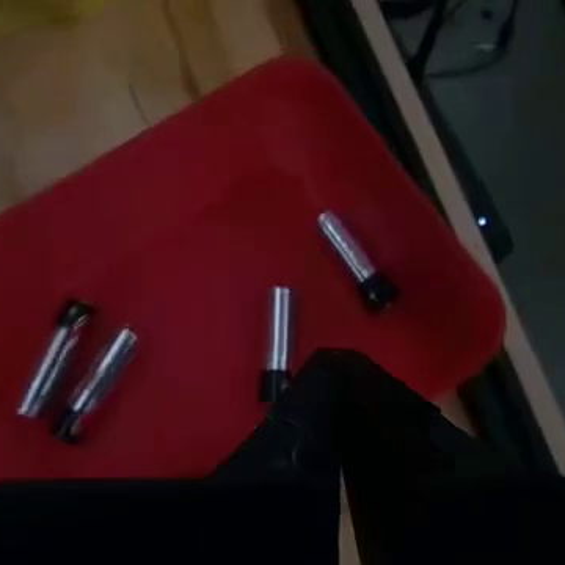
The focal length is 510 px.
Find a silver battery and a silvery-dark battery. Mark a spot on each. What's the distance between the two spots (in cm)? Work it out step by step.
Silver battery: pixel (339, 237), depth ≈ 22.8 cm
Silvery-dark battery: pixel (79, 313), depth ≈ 21.6 cm
Difference across the image ≈ 11.6 cm
Depth difference = 22.8 − 21.6 = 1.2 cm
Distance = √(difference across the image² + depth difference²) = √(11.6² + 1.2²) = 11.7 cm
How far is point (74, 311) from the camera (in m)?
0.215
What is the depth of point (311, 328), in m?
0.226
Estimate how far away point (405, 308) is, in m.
0.225
